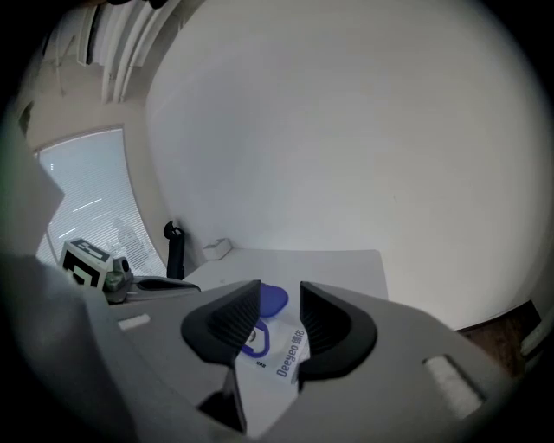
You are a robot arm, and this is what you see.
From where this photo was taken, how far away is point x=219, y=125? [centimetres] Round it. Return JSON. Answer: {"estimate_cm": 45}
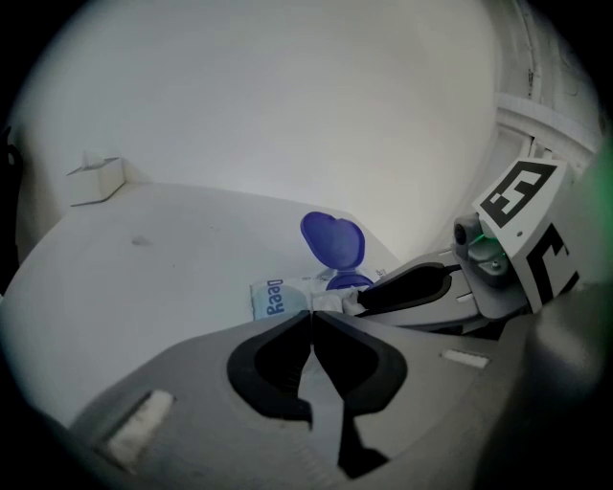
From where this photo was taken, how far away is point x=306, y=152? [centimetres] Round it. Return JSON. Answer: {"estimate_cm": 35}
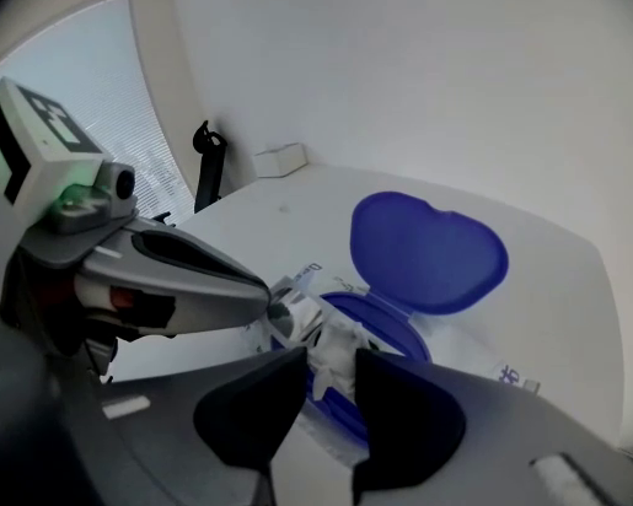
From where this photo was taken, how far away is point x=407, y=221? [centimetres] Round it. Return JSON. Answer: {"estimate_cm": 13}
